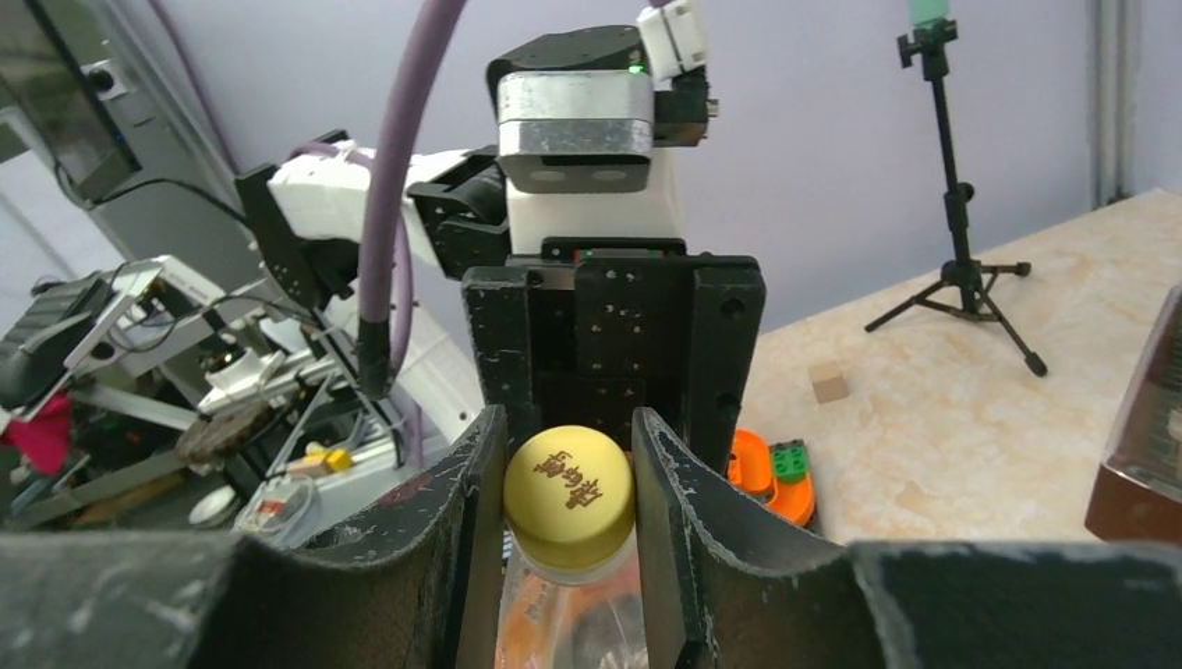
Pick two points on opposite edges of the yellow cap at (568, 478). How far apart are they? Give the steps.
True span ≈ 3.0 cm
Opposite edges: (568, 427), (568, 570)
Apparent span = 570 - 427 = 143 px
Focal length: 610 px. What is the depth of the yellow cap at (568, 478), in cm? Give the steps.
Distance from the camera = focal length × true span / apparent span = 610 × 3.0 / 143 = 12.8 cm
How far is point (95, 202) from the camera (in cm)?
67.4
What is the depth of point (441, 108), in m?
0.70
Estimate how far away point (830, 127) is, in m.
0.73
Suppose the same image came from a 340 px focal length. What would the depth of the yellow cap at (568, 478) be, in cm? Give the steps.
Distance from the camera = focal length × true span / apparent span = 340 × 3.0 / 143 = 7.1 cm
